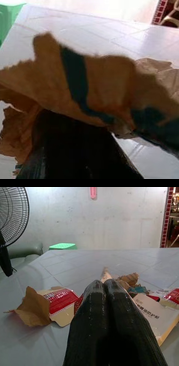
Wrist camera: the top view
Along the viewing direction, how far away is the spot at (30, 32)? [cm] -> about 57 centimeters
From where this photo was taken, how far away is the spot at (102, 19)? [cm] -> about 83 centimeters
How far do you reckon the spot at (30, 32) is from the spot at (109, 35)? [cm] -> about 23 centimeters
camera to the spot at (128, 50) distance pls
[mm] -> about 620 millimeters
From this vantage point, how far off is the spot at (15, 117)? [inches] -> about 4 inches
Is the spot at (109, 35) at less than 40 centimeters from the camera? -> no
